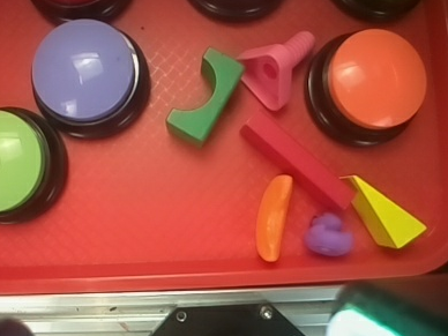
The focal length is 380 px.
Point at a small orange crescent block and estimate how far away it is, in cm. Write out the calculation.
Location: (276, 198)
Endpoints: (263, 259), (280, 175)
Size in pixels = sqrt((280 - 263)^2 + (259 - 175)^2) = 86 px
True size: about 6.1 cm
Distance from the camera = focal length * true size / size in pixels = 380 * 6.1 / 86 = 27.0 cm
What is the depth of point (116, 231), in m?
0.28
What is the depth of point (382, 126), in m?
0.26
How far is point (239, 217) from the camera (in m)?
0.29
